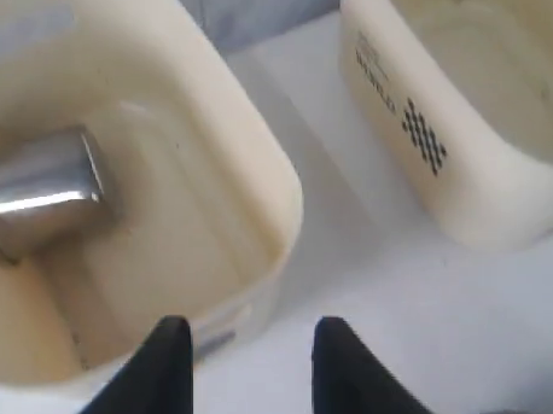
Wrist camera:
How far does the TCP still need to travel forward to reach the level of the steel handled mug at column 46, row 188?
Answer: Approx. 25.6 centimetres
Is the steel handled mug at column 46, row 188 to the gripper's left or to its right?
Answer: Left
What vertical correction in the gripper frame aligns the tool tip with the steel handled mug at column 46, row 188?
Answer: Down by 5.3 centimetres
